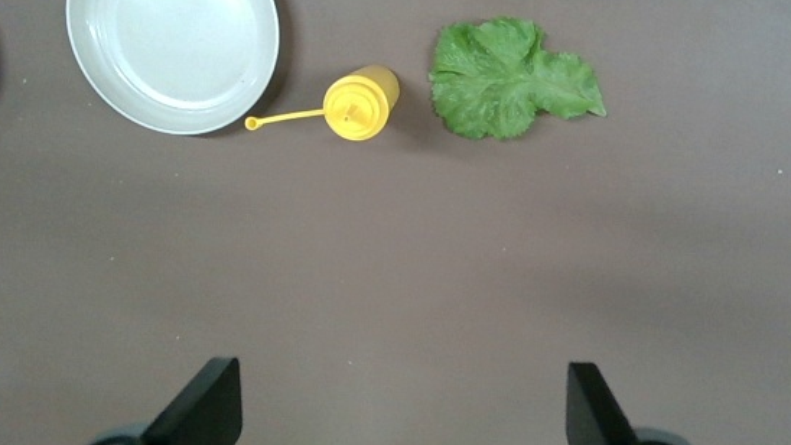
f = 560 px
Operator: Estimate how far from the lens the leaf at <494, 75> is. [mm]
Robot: I'd say 526 millimetres.
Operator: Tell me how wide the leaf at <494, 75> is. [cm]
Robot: My estimate is 14.8 centimetres.
